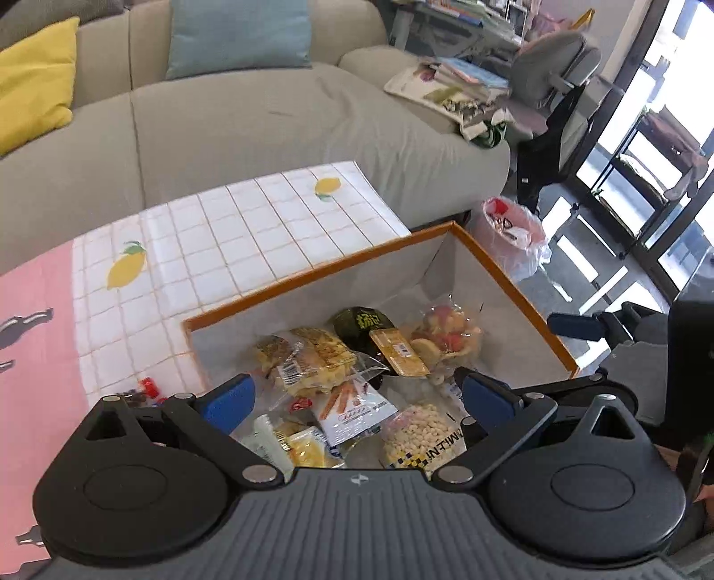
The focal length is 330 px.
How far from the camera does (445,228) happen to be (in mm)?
349

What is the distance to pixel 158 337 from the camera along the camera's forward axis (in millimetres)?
320

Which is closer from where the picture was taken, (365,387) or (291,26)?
(365,387)

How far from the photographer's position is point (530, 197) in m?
1.168

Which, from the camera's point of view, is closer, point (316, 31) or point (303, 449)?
point (303, 449)

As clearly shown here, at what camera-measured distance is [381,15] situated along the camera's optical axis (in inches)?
40.41

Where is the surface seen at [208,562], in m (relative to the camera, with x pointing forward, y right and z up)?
(0.035, -0.023, -0.041)

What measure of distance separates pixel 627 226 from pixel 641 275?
346 mm

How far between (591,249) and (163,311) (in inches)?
86.07

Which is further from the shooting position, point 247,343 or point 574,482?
point 247,343

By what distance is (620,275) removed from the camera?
1.589 metres

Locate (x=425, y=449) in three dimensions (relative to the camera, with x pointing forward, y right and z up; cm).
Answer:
(29.1, 6.4, -14.5)

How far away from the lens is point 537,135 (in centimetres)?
98.8

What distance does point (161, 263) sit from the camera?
0.376 metres

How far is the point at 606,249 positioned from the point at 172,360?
2.259 m

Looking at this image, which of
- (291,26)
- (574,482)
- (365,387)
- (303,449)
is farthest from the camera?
(291,26)

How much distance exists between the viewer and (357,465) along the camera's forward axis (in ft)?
0.941

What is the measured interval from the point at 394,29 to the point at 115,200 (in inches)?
53.04

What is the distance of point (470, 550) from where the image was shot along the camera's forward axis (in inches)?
1.55

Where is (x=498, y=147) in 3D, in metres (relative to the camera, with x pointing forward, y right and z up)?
(0.882, 0.433, 0.466)

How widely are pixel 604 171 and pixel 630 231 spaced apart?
39.2cm

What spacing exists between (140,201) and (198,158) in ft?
0.440

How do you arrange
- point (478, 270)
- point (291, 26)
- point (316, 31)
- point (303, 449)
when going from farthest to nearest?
point (316, 31) → point (291, 26) → point (478, 270) → point (303, 449)
